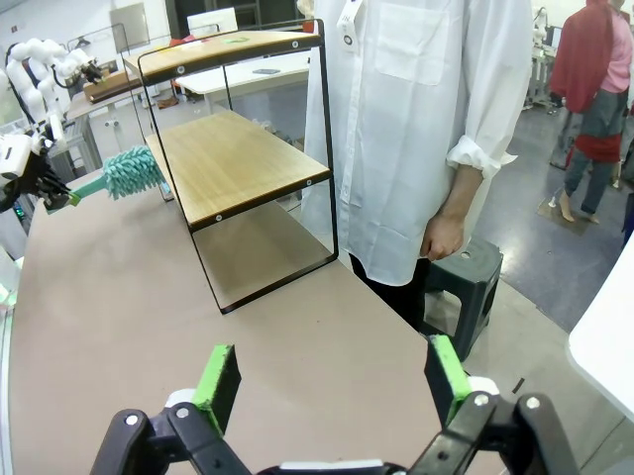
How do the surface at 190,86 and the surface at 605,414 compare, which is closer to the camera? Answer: The surface at 605,414
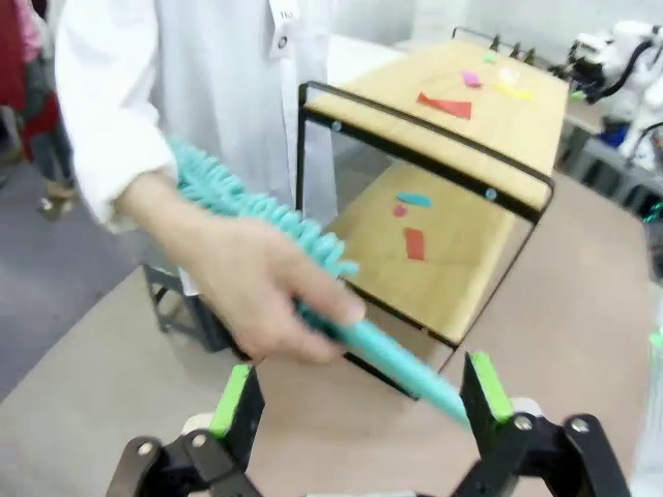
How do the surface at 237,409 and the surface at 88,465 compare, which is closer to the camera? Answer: The surface at 237,409
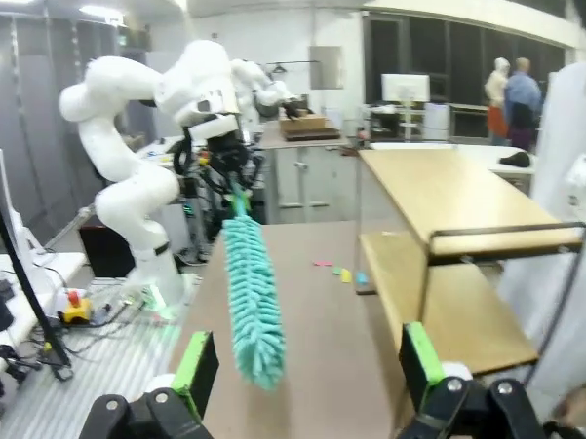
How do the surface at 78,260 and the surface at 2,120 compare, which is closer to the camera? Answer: The surface at 78,260
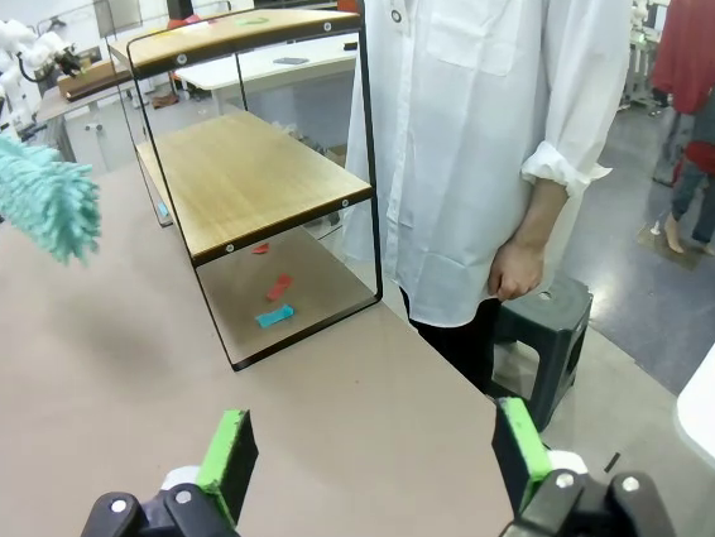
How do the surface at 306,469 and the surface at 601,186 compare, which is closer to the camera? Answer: The surface at 306,469
